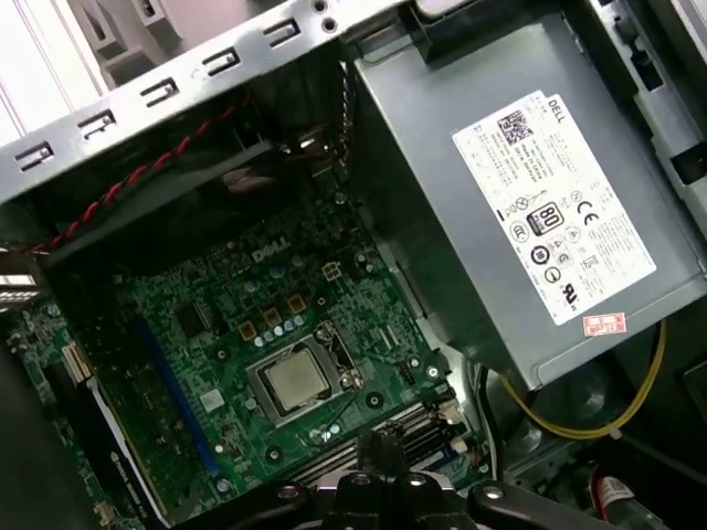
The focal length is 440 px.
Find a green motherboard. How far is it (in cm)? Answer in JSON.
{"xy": [251, 358], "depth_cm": 29.0}
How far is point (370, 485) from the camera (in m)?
0.109
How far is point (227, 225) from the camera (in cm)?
23.7
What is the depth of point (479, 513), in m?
0.101
